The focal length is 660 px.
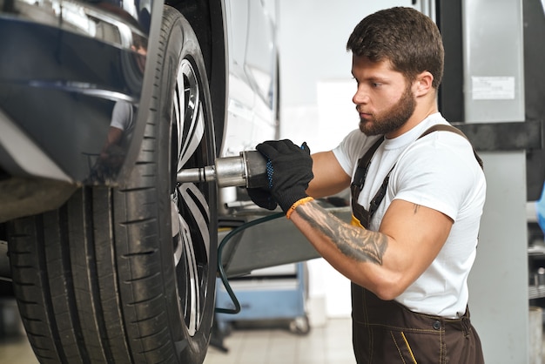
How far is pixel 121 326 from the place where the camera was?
44.0 inches

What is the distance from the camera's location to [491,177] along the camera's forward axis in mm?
2547

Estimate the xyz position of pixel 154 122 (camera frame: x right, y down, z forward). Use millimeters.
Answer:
(-184, -93, 1034)

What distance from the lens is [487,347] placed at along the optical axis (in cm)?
269

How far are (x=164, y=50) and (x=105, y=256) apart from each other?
0.35 metres

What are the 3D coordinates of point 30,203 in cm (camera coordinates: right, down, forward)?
(-34, 3, 92)

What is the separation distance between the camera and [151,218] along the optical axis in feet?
3.46

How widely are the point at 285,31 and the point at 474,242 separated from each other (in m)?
4.08

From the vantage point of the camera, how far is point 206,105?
1.50m

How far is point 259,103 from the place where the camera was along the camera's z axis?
2482 millimetres

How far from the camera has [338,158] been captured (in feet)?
6.20

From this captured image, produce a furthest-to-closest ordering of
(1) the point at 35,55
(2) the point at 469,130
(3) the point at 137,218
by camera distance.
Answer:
(2) the point at 469,130 > (3) the point at 137,218 > (1) the point at 35,55

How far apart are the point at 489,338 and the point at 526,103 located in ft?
3.14

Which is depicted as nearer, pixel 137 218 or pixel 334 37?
pixel 137 218

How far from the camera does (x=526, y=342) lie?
2654 mm

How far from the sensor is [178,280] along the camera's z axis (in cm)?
144

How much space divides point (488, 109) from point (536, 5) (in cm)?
58

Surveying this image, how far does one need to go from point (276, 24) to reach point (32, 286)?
93.7 inches

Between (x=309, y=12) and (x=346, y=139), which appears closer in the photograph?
(x=346, y=139)

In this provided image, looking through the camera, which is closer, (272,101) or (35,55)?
(35,55)

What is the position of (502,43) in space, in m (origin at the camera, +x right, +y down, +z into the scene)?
(0.87, -0.52, 2.50)

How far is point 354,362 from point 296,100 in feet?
7.28

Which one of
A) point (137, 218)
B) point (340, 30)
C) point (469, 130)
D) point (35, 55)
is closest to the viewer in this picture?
point (35, 55)
